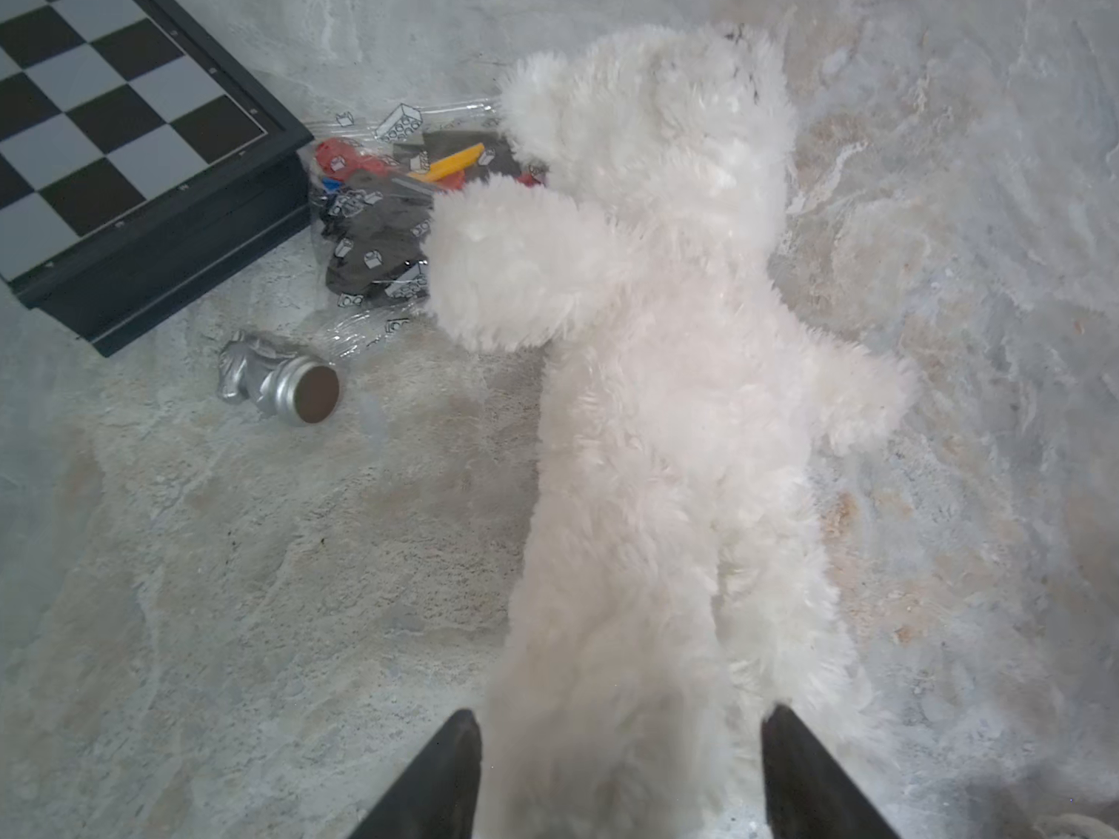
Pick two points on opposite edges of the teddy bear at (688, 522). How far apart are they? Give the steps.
True size ≈ 25.9 cm
Edges: (642, 28), (716, 810)
Size in the image = √((716 - 642)² + (810 - 28)²) = 785 px
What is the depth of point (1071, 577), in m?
0.269
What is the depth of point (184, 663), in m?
0.192
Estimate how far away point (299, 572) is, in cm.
20.7
